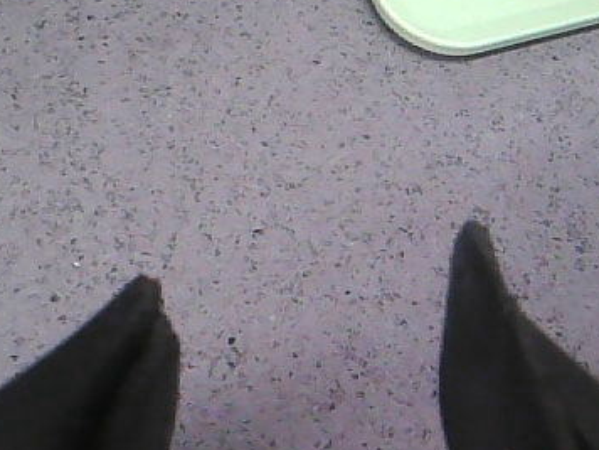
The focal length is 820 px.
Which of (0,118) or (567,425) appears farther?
(0,118)

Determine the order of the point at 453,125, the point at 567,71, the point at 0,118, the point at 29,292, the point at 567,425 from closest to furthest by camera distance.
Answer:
the point at 567,425 < the point at 29,292 < the point at 0,118 < the point at 453,125 < the point at 567,71

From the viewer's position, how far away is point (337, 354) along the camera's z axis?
286mm

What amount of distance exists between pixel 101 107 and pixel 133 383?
229mm

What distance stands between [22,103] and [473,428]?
246 mm

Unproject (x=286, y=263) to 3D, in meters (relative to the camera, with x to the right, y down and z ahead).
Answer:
(-0.004, 0.014, 0.298)

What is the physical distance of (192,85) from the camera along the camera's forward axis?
1.066 feet

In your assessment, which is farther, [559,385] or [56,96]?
[56,96]

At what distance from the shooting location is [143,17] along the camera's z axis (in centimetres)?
33.5

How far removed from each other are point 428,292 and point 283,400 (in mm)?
66

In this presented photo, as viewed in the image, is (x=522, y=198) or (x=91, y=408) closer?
(x=91, y=408)

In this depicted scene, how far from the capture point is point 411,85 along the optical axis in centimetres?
34.1

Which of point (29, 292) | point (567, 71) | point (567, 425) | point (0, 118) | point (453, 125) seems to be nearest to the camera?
point (567, 425)

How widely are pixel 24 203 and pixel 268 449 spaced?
119 millimetres

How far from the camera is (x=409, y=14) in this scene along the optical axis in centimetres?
35.3

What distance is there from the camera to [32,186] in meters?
0.297

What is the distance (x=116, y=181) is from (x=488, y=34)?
171mm

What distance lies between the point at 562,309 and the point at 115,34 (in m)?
0.203

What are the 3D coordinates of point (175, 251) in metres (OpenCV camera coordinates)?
(-0.043, 0.009, 0.294)

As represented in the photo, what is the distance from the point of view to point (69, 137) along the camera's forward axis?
12.10 inches

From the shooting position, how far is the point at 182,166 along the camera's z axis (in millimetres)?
309

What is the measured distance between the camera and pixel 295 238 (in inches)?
11.93

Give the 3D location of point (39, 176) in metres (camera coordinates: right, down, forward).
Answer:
(-0.093, -0.018, 0.299)
